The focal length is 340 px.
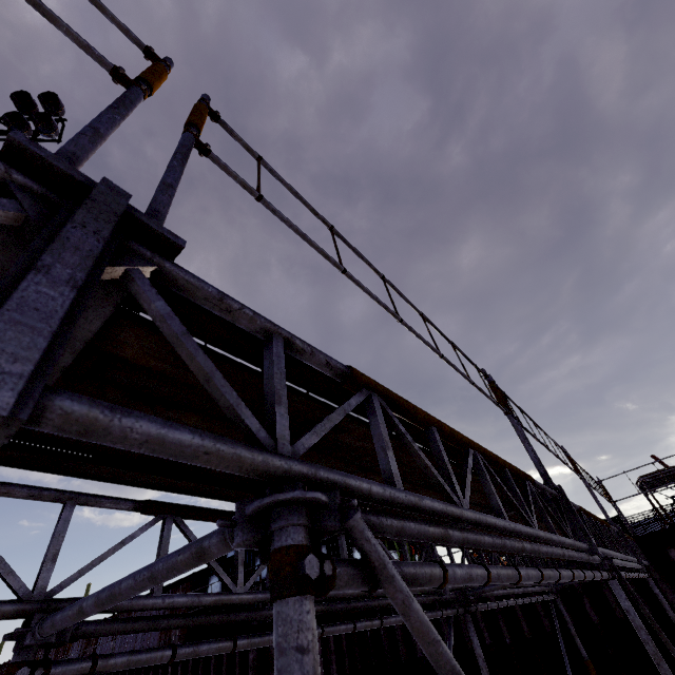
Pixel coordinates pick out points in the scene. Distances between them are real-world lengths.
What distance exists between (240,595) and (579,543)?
2554 mm

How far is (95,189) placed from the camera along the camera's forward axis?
0.69 meters

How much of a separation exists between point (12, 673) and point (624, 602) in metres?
4.26

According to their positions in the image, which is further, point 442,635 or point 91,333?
point 442,635

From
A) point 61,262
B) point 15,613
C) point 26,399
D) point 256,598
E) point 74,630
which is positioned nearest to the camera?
point 26,399

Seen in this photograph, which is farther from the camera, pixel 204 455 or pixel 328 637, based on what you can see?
pixel 328 637

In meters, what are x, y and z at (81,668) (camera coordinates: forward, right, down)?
(1.38, -1.04, 1.35)

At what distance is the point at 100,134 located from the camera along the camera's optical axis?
2.96 ft

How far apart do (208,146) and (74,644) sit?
2762 centimetres

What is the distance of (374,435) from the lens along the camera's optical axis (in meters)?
1.20

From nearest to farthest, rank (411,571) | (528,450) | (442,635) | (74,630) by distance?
(411,571), (74,630), (528,450), (442,635)

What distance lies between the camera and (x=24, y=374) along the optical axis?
1.37ft

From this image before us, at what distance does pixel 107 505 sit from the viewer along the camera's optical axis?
1703mm

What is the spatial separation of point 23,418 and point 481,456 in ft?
6.79

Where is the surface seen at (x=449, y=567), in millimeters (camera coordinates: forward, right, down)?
(1063, 354, 726)

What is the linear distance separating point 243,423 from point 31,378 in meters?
0.38

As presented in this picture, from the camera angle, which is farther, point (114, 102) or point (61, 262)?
point (114, 102)

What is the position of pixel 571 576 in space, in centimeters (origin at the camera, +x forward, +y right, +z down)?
(206, 143, 146)

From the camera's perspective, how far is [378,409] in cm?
126

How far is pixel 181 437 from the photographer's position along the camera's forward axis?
0.59m

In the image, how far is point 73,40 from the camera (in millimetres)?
1113

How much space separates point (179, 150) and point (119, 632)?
207 centimetres

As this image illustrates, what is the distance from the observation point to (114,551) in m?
1.63
